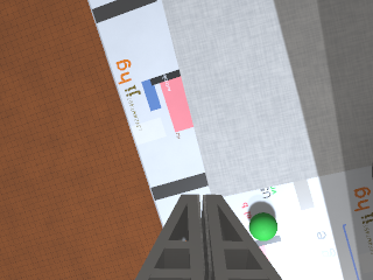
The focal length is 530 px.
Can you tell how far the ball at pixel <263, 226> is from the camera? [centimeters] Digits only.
45.7

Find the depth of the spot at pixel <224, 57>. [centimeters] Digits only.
46.7

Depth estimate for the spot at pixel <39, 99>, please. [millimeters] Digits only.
1400

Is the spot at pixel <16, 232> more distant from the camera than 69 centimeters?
Yep

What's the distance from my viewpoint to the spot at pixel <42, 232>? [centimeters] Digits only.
145.2

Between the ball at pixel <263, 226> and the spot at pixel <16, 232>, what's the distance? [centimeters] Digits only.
115.6

